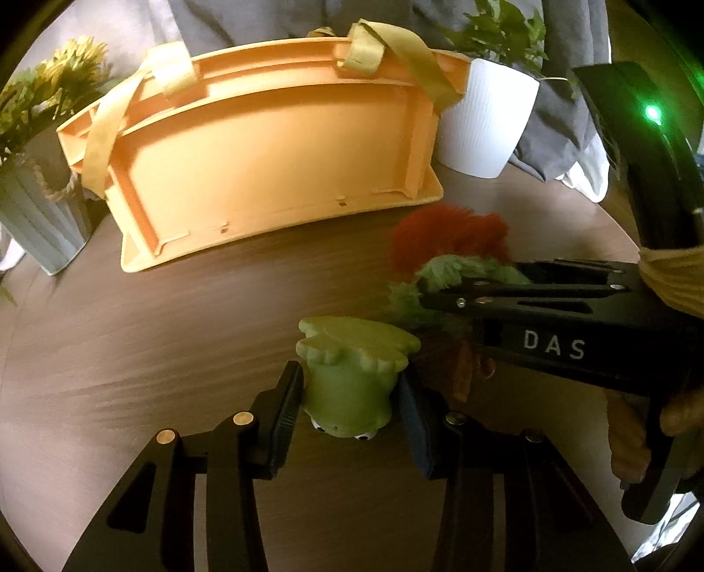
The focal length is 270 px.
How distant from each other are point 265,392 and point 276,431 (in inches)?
0.84

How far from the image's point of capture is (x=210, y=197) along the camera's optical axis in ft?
0.534

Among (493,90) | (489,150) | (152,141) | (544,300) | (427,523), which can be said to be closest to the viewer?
(544,300)

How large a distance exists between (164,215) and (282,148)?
0.098m

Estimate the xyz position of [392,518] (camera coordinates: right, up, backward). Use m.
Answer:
(0.020, -0.099, -0.091)

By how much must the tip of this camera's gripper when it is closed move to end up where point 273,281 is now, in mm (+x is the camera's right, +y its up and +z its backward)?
(-49, 46, -42)

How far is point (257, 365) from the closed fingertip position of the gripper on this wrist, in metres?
0.049

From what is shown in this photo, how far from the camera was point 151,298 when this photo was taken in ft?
0.527

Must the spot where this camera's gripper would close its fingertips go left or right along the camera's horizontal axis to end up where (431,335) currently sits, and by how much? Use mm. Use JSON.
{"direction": "right", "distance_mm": 48}

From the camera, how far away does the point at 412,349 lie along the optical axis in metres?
0.114

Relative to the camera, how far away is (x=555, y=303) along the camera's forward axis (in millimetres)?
65

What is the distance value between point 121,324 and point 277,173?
0.159 meters

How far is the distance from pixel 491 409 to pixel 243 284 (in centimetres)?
16.9

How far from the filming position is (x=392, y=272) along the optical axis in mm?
180

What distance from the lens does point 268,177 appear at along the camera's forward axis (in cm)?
16.9

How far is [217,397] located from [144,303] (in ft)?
0.331

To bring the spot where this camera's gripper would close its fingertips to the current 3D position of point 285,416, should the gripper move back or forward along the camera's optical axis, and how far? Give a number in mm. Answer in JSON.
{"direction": "back", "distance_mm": 49}

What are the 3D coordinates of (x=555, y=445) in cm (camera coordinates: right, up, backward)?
(12.1, -8.6, -10.5)

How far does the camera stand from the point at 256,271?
0.177 m

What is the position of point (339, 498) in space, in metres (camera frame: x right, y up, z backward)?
(-0.004, -0.089, -0.097)

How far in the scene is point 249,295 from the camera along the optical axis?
16.4 cm

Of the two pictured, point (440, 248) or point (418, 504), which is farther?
point (440, 248)

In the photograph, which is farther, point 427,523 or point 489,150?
point 489,150

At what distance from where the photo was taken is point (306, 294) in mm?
166

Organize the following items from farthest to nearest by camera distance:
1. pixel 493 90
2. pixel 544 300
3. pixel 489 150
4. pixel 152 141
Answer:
1. pixel 489 150
2. pixel 493 90
3. pixel 152 141
4. pixel 544 300

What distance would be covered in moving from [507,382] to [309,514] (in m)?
0.127

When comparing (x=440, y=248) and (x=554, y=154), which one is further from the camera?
(x=554, y=154)
